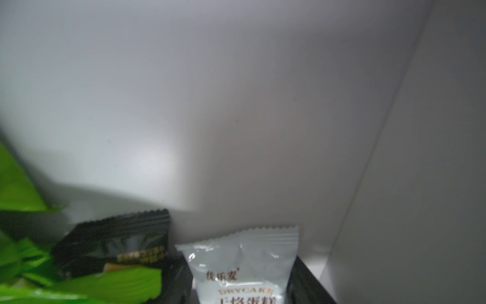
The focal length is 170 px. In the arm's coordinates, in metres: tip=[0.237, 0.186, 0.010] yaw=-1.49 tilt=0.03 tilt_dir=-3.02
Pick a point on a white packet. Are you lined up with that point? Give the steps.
White packet: at (240, 265)
Going straight down, the gripper lands at: (240, 256)
Gap right in the picture ≈ 0.001 m
Gap up in the picture ≈ 0.008 m (measured parallel to the ground, though from here the point appears below the landing spot)
Picture right, in the arm's axes = (cos(yaw), sin(yaw)) = (cos(-1.49), sin(-1.49)) = (0.081, -0.997)
Picture up, in the arm's axes = (-sin(yaw), cos(yaw)) = (0.997, 0.081)
Move = gap right × picture right + gap up × picture up = 0.001 × (0.081, -0.997) + 0.008 × (0.997, 0.081) = (0.008, 0.000) m
Target = tip + move = (0.237, 0.186) + (0.008, 0.000) = (0.245, 0.186) m
Length of the move = √(0.008² + 0.000²) = 0.008 m
Lined up (within 0.02 m)? 0.008 < 0.02, so yes
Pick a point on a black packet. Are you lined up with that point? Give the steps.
Black packet: at (127, 239)
Going straight down, the gripper lands at: (240, 256)
Gap right in the picture ≈ -0.049 m
Gap up in the picture ≈ 0.026 m
Picture right, in the arm's axes = (cos(yaw), sin(yaw)) = (cos(-1.49), sin(-1.49)) = (0.081, -0.997)
Picture up, in the arm's axes = (-sin(yaw), cos(yaw)) = (0.997, 0.081)
Move = gap right × picture right + gap up × picture up = -0.049 × (0.081, -0.997) + 0.026 × (0.997, 0.081) = (0.022, 0.051) m
Target = tip + move = (0.237, 0.186) + (0.022, 0.051) = (0.259, 0.237) m
Length of the move = √(0.022² + 0.051²) = 0.056 m
Lined up (within 0.02 m)? 0.056 ≥ 0.02, so no
